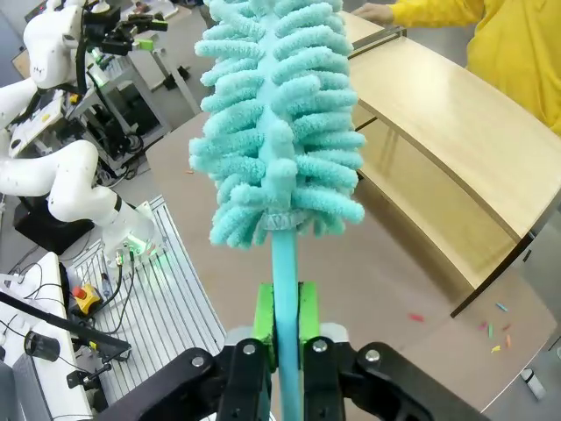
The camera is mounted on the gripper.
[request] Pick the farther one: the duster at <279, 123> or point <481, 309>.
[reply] point <481, 309>
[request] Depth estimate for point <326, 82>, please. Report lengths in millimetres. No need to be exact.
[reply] 105
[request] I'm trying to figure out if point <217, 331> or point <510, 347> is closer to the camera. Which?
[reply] point <510, 347>
